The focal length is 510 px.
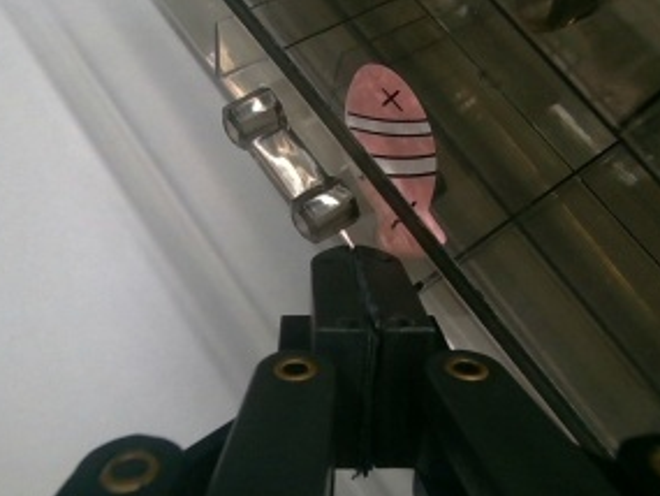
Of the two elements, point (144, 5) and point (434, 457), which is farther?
point (144, 5)

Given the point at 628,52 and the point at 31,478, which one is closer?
the point at 628,52

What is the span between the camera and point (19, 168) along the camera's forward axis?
14.6 cm

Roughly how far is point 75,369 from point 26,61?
10.3 centimetres

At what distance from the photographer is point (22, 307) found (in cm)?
13.2

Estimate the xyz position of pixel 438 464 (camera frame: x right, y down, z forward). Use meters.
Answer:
(0.014, 0.029, 0.067)

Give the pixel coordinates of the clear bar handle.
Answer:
(288, 161)

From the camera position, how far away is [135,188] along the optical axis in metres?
0.150

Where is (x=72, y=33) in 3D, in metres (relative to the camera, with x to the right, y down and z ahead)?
(-0.087, -0.073, 0.167)

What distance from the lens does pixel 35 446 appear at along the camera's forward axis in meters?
0.120

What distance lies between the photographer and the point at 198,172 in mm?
156

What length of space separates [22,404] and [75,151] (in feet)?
0.245

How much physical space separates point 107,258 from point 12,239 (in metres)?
0.027

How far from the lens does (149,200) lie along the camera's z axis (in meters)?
0.150

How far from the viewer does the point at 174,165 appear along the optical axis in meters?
0.156

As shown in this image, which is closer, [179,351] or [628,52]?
[628,52]

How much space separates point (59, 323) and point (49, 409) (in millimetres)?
22

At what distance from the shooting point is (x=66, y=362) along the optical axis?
0.422 ft
